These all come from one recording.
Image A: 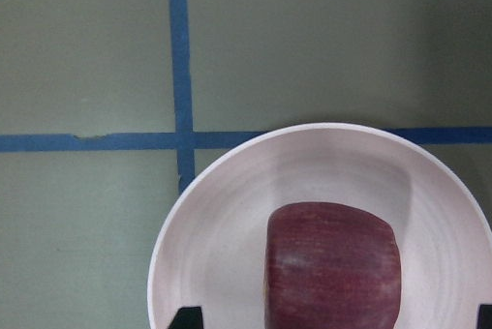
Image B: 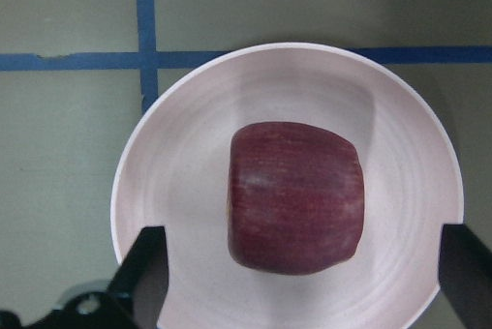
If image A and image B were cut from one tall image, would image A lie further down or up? up
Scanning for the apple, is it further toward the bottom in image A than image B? yes
